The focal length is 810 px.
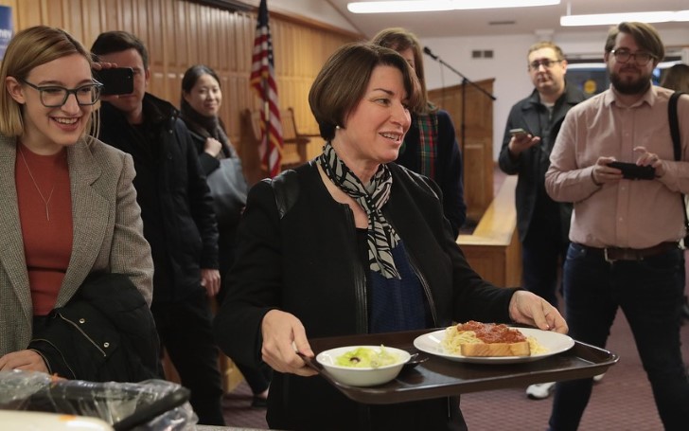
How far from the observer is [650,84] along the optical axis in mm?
2973

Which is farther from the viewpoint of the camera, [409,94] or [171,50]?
[171,50]

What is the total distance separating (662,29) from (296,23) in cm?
821

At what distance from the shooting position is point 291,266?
1710 millimetres

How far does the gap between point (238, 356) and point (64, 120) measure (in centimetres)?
70

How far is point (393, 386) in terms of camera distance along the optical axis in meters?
1.31

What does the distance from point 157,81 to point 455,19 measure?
954 centimetres

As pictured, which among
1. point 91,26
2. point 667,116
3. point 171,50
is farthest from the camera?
point 171,50

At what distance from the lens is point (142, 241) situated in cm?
195

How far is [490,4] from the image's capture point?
1035 cm

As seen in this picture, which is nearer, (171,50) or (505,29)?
(171,50)

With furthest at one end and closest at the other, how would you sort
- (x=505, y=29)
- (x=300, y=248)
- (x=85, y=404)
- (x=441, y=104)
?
(x=505, y=29), (x=441, y=104), (x=300, y=248), (x=85, y=404)

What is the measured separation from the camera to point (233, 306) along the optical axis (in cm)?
167

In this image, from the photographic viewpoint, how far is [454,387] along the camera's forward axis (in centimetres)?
127

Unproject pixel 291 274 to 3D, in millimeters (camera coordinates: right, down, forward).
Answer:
(-114, 125, 1711)

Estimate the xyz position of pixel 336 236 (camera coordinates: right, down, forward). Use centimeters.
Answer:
(-2, 4, 172)

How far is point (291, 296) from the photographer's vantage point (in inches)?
67.3

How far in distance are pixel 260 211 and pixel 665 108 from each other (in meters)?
1.88

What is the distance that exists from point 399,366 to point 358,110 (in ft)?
2.18

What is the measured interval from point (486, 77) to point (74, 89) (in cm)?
1547

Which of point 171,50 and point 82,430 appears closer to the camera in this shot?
point 82,430

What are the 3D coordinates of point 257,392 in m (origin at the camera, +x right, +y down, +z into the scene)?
(-0.47, 0.96, 4.38)

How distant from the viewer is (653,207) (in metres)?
2.94
